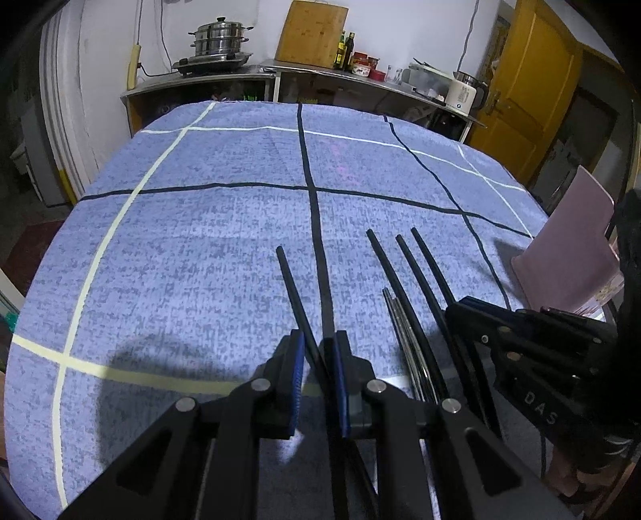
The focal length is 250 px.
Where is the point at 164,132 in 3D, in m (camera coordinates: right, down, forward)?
(-0.213, -0.200, 0.253)

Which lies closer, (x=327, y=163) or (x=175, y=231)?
(x=175, y=231)

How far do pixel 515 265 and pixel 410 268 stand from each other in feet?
0.491

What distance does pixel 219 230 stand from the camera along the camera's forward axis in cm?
15.9

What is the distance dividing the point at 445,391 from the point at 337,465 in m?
0.074

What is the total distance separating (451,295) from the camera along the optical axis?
0.162 metres

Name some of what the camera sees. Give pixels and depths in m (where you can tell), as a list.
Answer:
- blue cloth-covered table (200,248): 0.148 m
- steamer pot (220,40)
- yellow door (528,92)
- steel counter (256,72): 0.754 m

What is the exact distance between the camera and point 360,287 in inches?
6.02

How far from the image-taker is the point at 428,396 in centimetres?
11.5

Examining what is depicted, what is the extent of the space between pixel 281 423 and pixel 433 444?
48 millimetres

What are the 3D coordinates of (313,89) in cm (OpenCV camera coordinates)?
(-2.0, -102.1, 108.1)

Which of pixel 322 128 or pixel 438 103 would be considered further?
pixel 438 103

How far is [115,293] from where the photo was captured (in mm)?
115

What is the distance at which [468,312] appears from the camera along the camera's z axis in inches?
5.19

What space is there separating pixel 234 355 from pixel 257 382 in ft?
0.131

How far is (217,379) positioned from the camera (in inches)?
4.11

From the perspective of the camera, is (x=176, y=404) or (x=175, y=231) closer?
(x=176, y=404)

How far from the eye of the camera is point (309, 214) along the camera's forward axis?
7.26 inches
